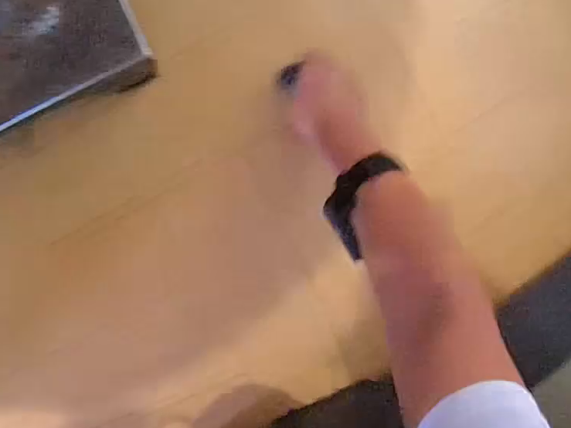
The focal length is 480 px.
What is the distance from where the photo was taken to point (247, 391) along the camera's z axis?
22.33 inches

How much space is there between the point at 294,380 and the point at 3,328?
1.249 feet

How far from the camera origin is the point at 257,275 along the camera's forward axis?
556 mm

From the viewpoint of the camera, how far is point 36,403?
533mm

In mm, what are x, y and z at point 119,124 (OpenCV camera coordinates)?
(-192, -109, 532)

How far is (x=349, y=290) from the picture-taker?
57.0cm

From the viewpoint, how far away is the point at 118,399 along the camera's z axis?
54.7 cm

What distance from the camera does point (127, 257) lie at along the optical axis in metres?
0.53

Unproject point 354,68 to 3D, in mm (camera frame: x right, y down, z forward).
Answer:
(90, -170, 547)

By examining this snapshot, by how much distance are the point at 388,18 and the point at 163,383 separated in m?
0.53

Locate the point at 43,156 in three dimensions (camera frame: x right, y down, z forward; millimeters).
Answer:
(-287, -73, 515)

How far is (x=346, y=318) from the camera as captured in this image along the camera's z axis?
57.1 cm

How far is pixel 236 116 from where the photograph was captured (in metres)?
0.55

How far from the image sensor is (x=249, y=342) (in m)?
0.56
